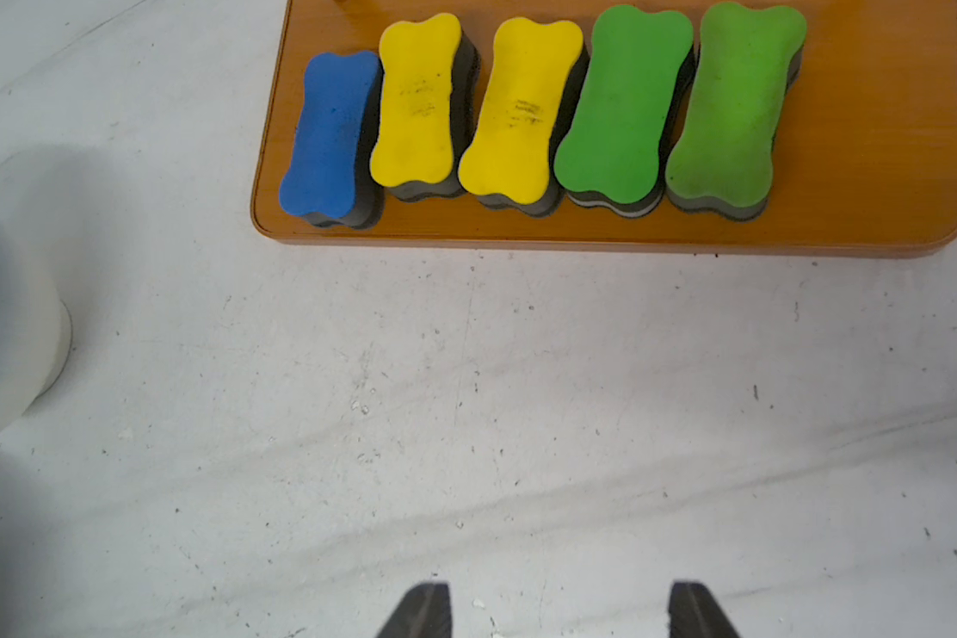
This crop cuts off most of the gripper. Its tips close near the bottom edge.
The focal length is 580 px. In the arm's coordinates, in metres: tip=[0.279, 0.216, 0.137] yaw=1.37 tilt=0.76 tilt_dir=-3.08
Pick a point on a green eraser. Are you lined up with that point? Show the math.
Green eraser: pixel (719, 172)
Where the gripper would land, going straight down: (641, 528)
Offset right in the image ≈ 0.034 m
Offset up in the image ≈ 0.114 m
Image right, in the arm's axes = (cos(yaw), sin(yaw)) = (cos(1.37), sin(1.37)) = (0.199, 0.980)
Image up, in the arm's axes = (-sin(yaw), cos(yaw)) = (-0.980, 0.199)
Move = offset right × image right + offset up × image up = 0.034 × (0.199, 0.980) + 0.114 × (-0.980, 0.199) = (-0.105, 0.056) m
Target = tip + move = (0.279, 0.216) + (-0.105, 0.056) = (0.174, 0.272) m
Length of the move = √((-0.105)² + 0.056²) = 0.119 m
Lined up (within 0.02 m)? 0.119 ≥ 0.02, so no
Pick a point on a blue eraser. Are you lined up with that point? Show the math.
Blue eraser: pixel (329, 190)
Where the gripper would land, going straight down: (641, 528)
Offset right in the image ≈ -0.124 m
Offset up in the image ≈ 0.123 m
Image right, in the arm's axes = (cos(yaw), sin(yaw)) = (cos(1.37), sin(1.37)) = (0.199, 0.980)
Image up, in the arm's axes = (-sin(yaw), cos(yaw)) = (-0.980, 0.199)
Move = offset right × image right + offset up × image up = -0.124 × (0.199, 0.980) + 0.123 × (-0.980, 0.199) = (-0.145, -0.097) m
Target = tip + move = (0.279, 0.216) + (-0.145, -0.097) = (0.134, 0.119) m
Length of the move = √((-0.145)² + (-0.097)²) = 0.174 m
Lined up (within 0.02 m)? 0.174 ≥ 0.02, so no
